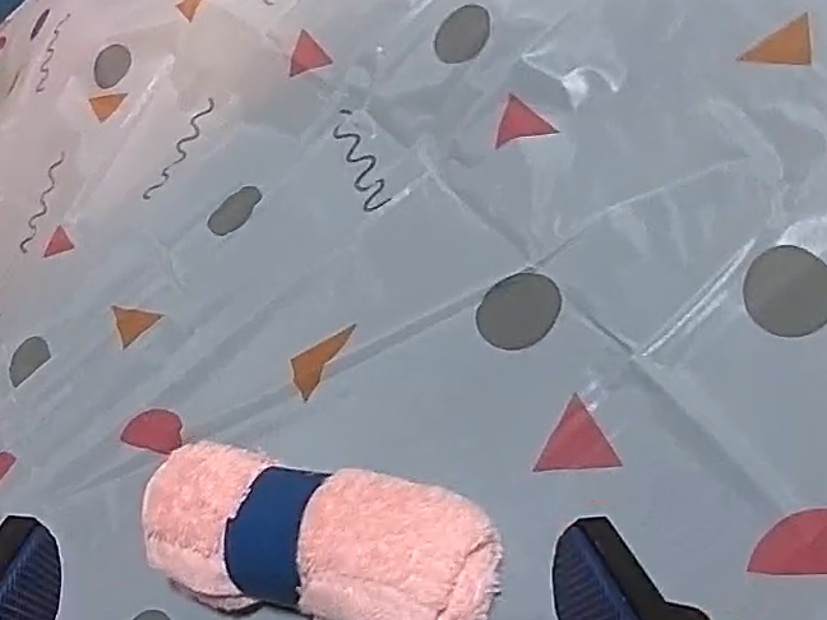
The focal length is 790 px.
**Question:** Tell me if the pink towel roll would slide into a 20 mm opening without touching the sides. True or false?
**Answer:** False.

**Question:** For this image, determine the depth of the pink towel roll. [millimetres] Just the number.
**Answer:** 195

